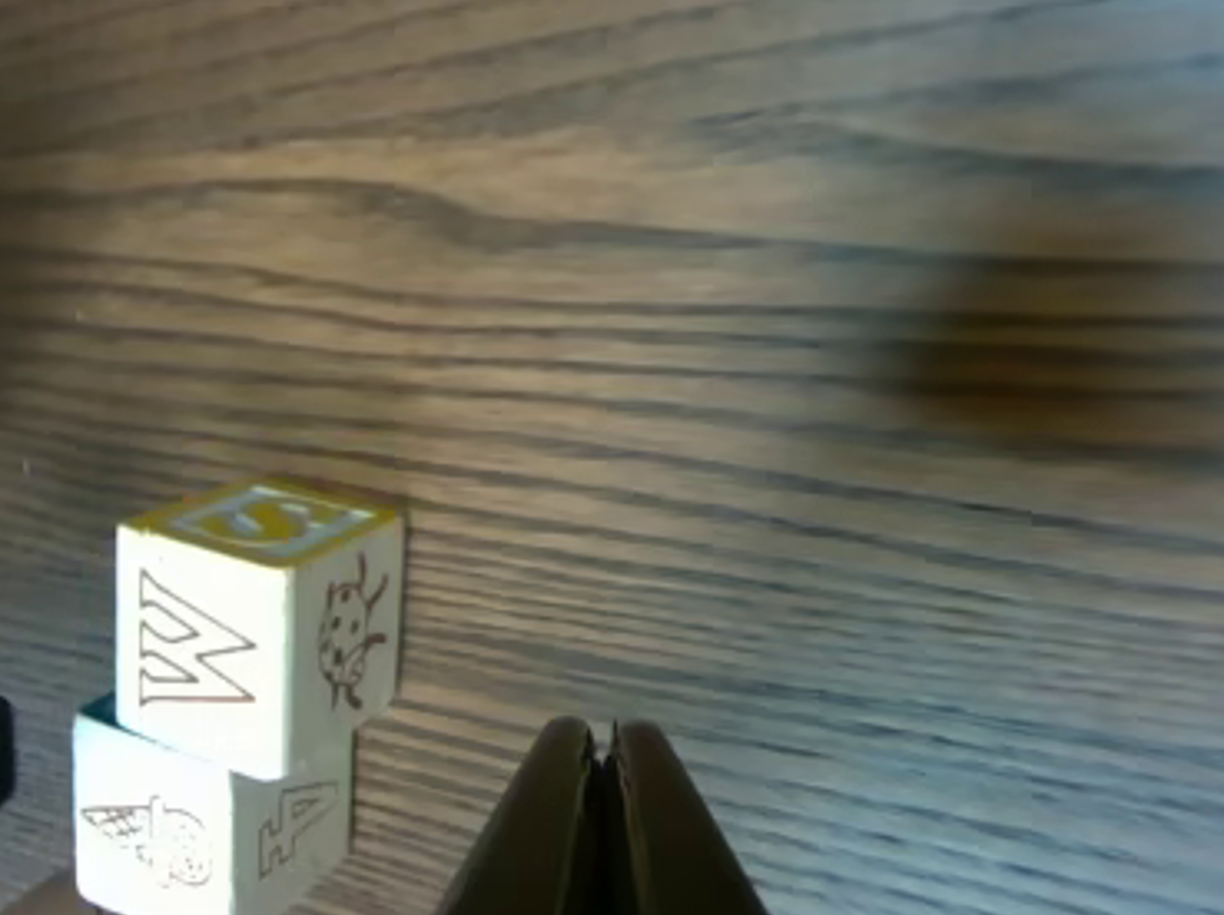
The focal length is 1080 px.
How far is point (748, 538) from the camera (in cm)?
14.2
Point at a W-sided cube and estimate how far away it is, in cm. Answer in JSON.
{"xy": [257, 628], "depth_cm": 13.9}
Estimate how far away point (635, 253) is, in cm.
14.3
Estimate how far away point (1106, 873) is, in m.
0.13
